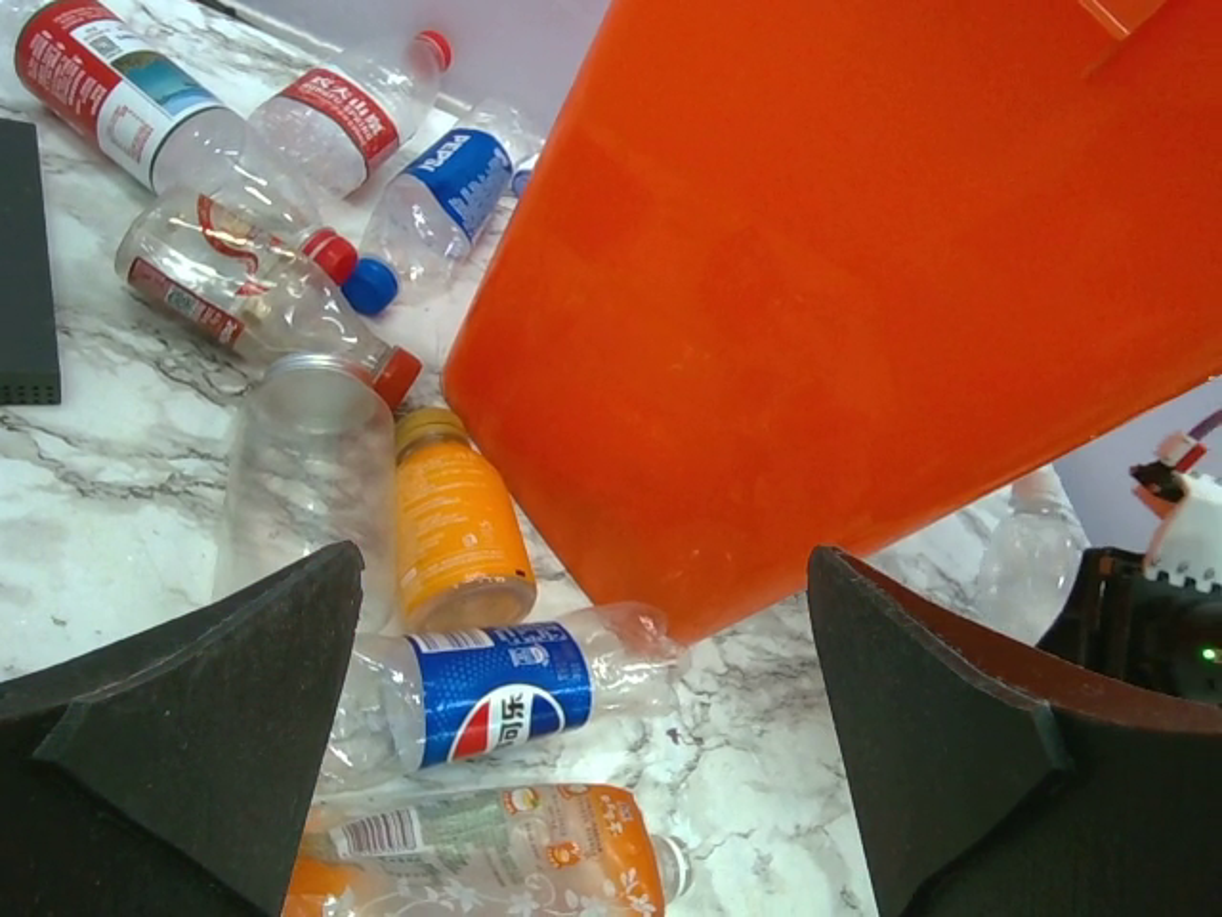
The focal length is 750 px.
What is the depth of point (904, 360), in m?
0.259
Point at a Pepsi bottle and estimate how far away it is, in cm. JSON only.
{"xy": [430, 698], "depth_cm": 29.9}
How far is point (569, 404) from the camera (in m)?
0.381
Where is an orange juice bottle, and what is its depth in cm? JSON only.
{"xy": [464, 562], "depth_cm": 33.5}
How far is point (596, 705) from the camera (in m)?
0.341
